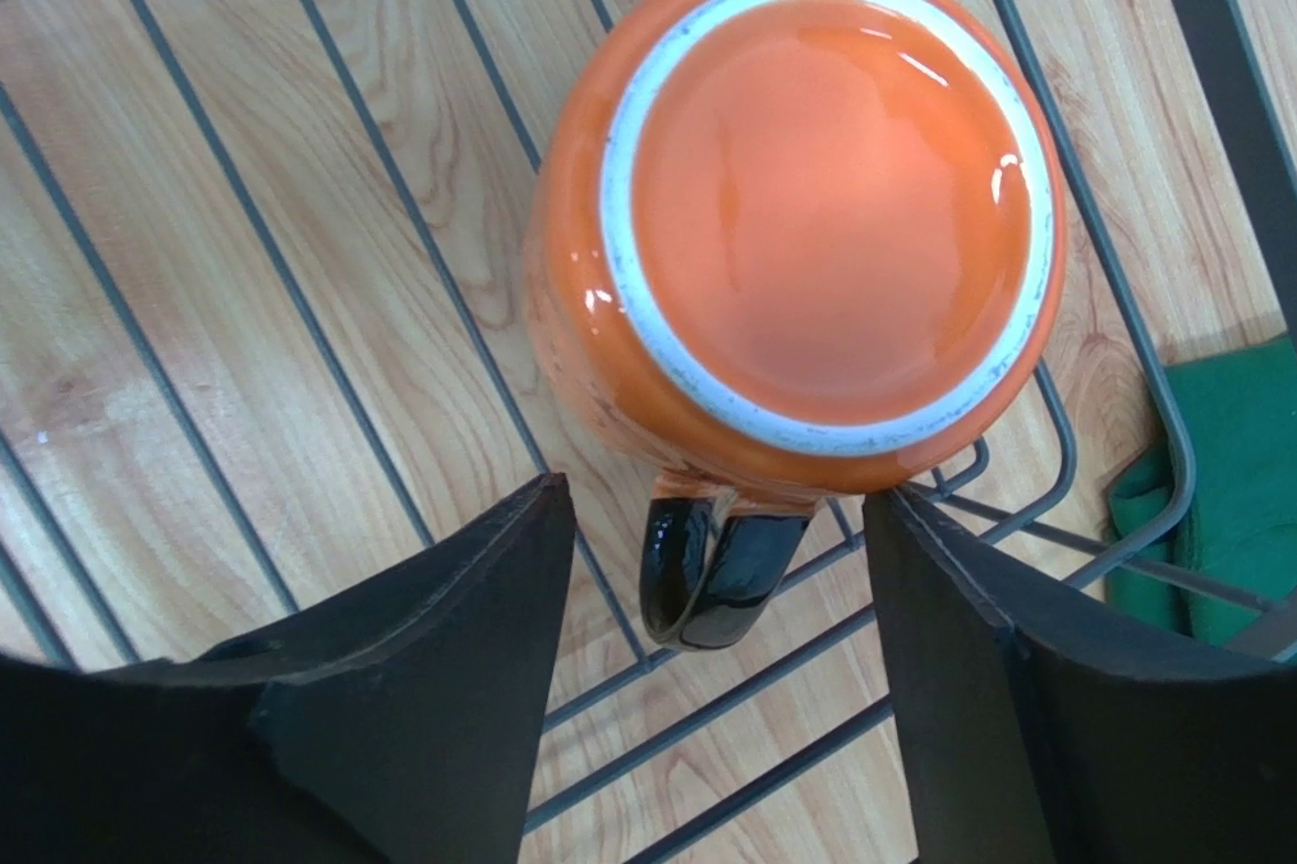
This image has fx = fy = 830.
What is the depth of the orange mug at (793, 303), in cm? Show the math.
True size ~ 7.5 cm
Edge pixels: (590, 64), (931, 467)
Size in the image = sqrt((931 - 590)**2 + (467 - 64)**2) = 528 px
Depth = focal length * true size / size in the image = 830 * 7.5 / 528 = 11.8 cm
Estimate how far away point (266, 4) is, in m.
0.196
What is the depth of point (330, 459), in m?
0.200
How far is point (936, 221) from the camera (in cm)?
12.0
